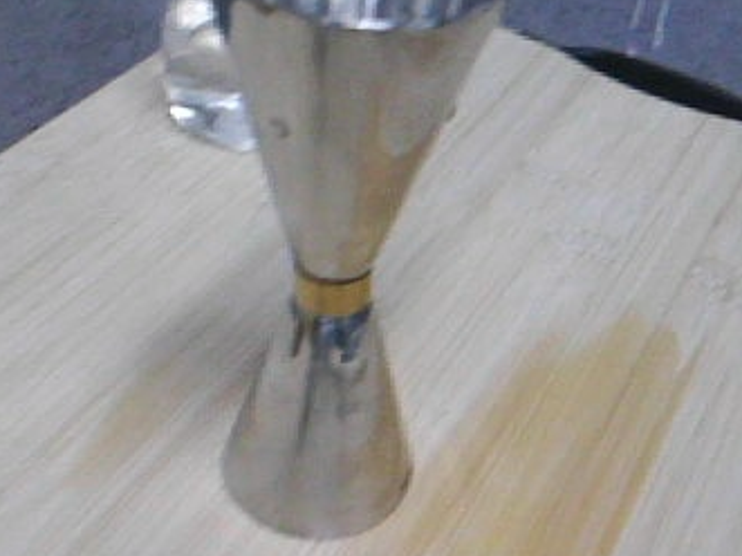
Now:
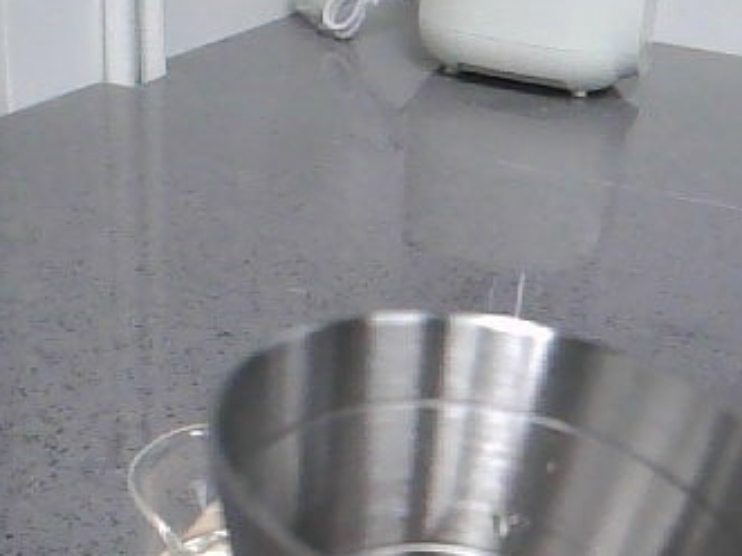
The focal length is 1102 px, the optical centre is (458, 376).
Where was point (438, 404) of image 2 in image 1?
moved
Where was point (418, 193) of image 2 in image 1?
out of view
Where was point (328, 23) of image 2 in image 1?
out of view
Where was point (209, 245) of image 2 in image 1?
out of view
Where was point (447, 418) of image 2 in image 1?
moved
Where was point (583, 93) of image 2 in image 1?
out of view
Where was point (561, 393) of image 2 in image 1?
moved
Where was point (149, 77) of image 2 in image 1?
out of view
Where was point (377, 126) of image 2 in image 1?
out of view
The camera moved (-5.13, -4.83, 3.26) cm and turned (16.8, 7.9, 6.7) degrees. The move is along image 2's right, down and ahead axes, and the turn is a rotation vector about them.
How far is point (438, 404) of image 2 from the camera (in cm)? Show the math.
In image 1: it moved, so can't triangulate
Estimated depth ≈ 10.3 cm
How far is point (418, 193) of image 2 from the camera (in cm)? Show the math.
In image 1: out of view, so can't triangulate
Estimated depth ≈ 71.0 cm
